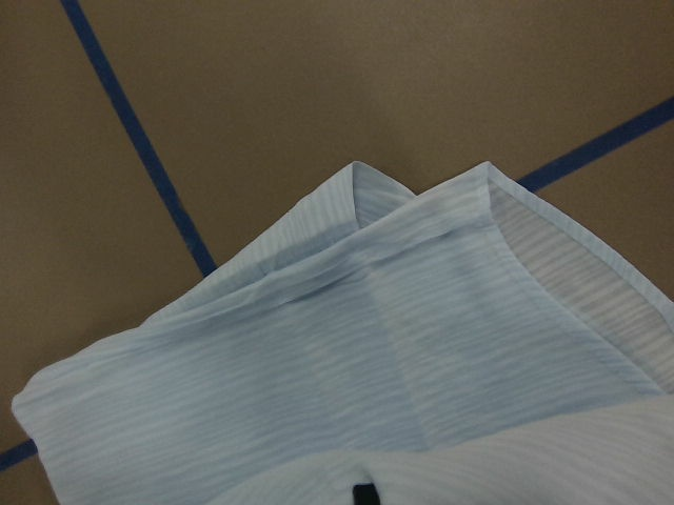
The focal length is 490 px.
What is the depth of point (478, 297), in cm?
24.8
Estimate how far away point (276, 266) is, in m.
0.27
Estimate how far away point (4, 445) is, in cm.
30.0
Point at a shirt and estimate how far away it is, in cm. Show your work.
Position in the image: (348, 358)
Opposite edges: (19, 395), (617, 253)
Apparent span = √((617 - 19)² + (395 - 253)²) = 615 px
Actual span ≈ 33.9 cm
Depth = focal length × actual span / apparent span = 490 × 33.9 / 615 = 27.0 cm
